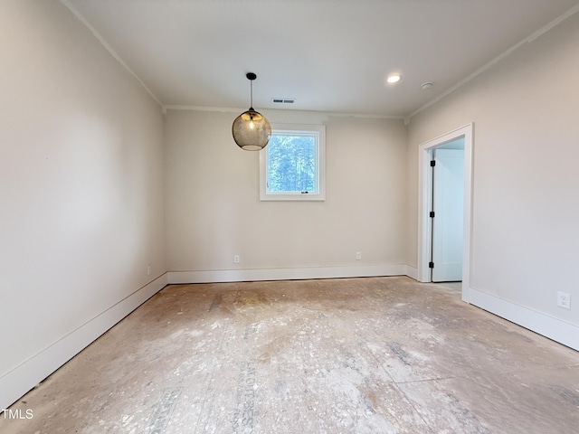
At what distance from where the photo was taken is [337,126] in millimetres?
3742

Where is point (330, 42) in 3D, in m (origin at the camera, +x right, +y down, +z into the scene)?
(0.38, -1.60, 2.12)

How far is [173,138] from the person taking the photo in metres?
3.44

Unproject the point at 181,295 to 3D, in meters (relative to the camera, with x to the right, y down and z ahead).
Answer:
(-1.42, 1.03, 3.03)

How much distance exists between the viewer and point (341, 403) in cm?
128

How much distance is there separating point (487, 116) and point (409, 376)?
2.69 m

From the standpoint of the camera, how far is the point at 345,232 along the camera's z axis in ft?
12.4

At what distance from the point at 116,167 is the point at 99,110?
52 cm

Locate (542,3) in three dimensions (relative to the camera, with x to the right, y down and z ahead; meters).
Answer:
(1.87, -1.58, 1.71)

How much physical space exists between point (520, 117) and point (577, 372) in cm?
208

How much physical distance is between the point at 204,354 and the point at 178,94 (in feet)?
10.2

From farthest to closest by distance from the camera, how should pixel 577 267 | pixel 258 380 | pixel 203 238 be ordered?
pixel 203 238
pixel 577 267
pixel 258 380

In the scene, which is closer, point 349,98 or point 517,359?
point 517,359

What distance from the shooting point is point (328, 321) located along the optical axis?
2.27 meters

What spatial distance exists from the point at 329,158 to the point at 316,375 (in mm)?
3022

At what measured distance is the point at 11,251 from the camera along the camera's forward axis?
1.31 metres

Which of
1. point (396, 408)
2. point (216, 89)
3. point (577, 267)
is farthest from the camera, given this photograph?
point (216, 89)

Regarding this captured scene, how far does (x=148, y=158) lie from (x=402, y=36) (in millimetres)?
3078

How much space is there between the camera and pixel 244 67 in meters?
2.45

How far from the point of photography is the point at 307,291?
123 inches

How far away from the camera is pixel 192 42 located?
6.91 ft

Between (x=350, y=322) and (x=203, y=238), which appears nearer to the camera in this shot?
(x=350, y=322)
